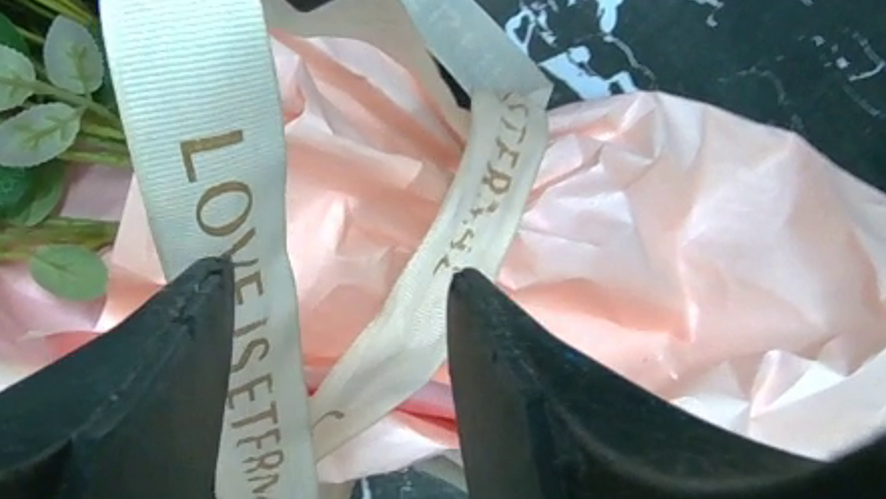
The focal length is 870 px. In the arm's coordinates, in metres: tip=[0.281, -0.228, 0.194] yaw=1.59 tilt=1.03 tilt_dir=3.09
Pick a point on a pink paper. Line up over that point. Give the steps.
Pink paper: pixel (716, 261)
Where the gripper would land: (300, 293)
Offset right in the image ≈ 0.147 m
Offset up in the image ≈ 0.011 m
Image right, in the arm's axes = (cos(yaw), sin(yaw)) = (cos(1.59), sin(1.59)) = (-0.019, 1.000)
Image up, in the arm's axes = (-sin(yaw), cos(yaw)) = (-1.000, -0.019)
Move = offset right × image right + offset up × image up = 0.147 × (-0.019, 1.000) + 0.011 × (-1.000, -0.019) = (-0.014, 0.147) m
Target = tip + move = (0.281, -0.228) + (-0.014, 0.147) = (0.267, -0.081) m
Distance to move = √((-0.014)² + 0.147²) = 0.148 m
Lined up already (within 0.02 m)? 0.148 ≥ 0.02, so no
